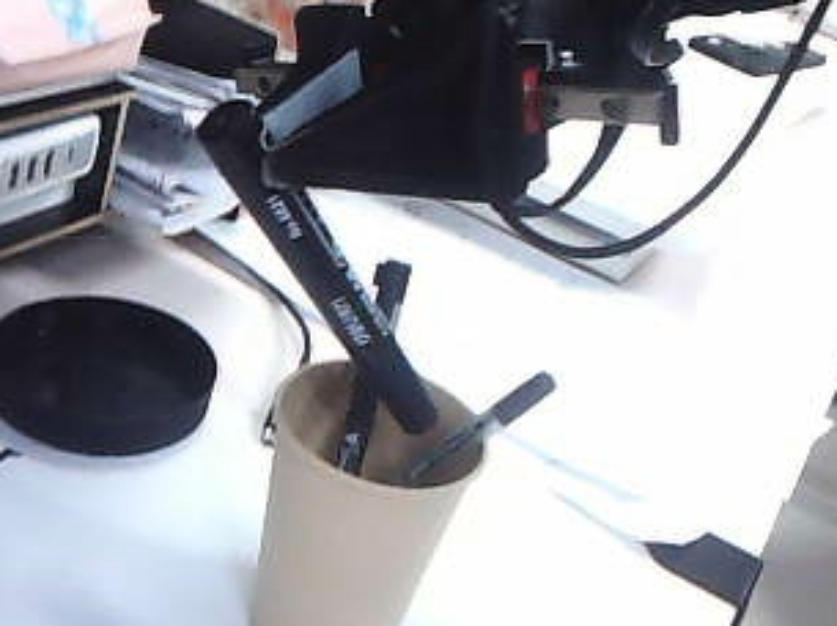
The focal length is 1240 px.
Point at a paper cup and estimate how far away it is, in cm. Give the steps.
Position in the image: (349, 539)
Edges: (269, 501), (434, 544)
Span in pixels = √((434 − 269)² + (544 − 501)²) = 171 px
Actual span ≈ 5.7 cm
Depth = focal length × actual span ÷ span in pixels = 1240 × 5.7 ÷ 171 = 41.3 cm
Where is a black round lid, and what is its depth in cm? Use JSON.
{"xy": [94, 374], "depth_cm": 55.2}
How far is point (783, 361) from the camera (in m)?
0.760
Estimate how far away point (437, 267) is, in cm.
75.1
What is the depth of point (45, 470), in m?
0.497
